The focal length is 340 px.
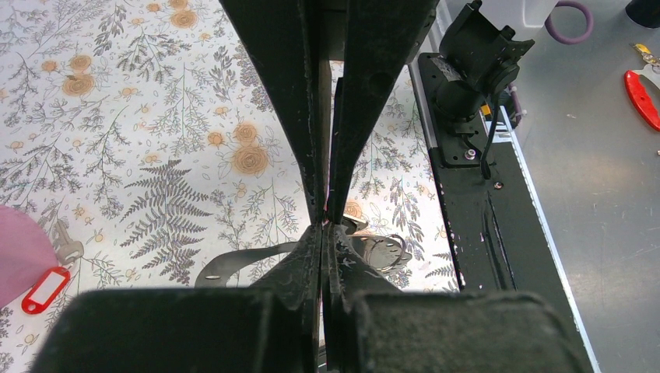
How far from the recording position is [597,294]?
38.4 centimetres

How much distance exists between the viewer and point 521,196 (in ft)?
1.411

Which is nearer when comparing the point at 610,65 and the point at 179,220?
the point at 179,220

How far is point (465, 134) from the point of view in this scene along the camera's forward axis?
453 millimetres

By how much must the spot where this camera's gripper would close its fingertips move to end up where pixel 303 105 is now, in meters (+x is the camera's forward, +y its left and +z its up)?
(-0.040, 0.007, 0.046)

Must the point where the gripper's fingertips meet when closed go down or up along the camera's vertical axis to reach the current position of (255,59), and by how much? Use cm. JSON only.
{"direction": "up", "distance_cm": 5.6}

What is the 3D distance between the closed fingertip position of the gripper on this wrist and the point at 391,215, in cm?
26.9

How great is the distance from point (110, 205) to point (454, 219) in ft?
1.335

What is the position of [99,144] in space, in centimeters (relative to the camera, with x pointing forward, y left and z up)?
(41.5, 29.1, 5.8)

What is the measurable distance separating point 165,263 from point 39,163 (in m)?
0.207

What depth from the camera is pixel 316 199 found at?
14.0 centimetres

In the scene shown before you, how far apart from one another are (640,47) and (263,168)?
2.221 feet

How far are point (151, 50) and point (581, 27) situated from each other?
2.367 ft

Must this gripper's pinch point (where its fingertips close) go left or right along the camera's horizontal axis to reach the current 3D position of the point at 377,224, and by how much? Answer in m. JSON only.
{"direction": "right", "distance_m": 0.057}

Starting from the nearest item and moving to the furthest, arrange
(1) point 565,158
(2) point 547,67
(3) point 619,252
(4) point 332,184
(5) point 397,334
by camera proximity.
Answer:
(5) point 397,334 < (4) point 332,184 < (3) point 619,252 < (1) point 565,158 < (2) point 547,67

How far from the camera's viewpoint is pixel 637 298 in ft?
1.267

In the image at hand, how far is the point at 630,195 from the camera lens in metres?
0.447

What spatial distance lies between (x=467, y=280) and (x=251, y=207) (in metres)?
0.263

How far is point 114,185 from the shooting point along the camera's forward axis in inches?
15.52

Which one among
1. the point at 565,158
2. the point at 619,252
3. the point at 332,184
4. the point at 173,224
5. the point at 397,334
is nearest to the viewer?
the point at 397,334

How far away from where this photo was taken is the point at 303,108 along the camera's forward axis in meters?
0.110

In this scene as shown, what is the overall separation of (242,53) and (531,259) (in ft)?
1.582

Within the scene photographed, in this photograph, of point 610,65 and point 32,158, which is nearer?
point 32,158

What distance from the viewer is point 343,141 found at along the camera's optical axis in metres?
0.117

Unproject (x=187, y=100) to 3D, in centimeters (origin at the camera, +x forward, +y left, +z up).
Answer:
(45.5, 19.6, 12.2)

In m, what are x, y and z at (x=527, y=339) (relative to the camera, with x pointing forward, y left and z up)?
(0.030, -0.018, -0.014)

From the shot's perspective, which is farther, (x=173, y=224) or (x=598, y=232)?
(x=598, y=232)
